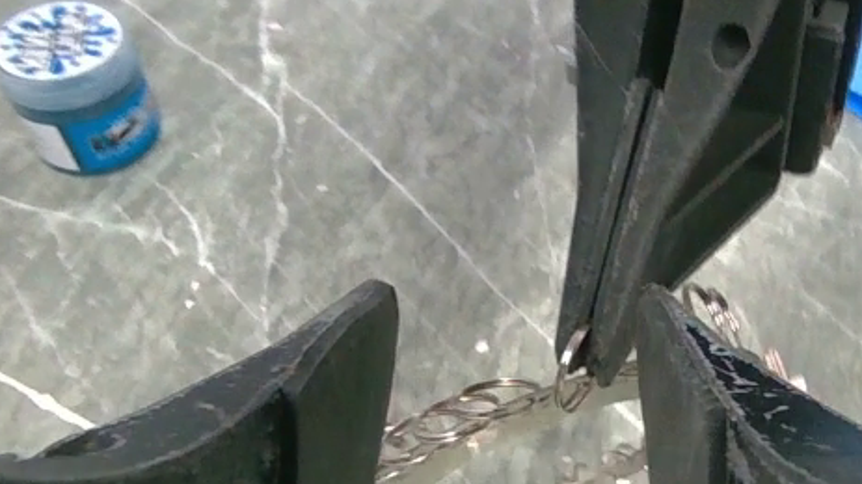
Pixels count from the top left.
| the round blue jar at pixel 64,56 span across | 62 millimetres |
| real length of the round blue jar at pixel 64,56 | 91 millimetres |
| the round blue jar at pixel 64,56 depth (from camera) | 392 millimetres |
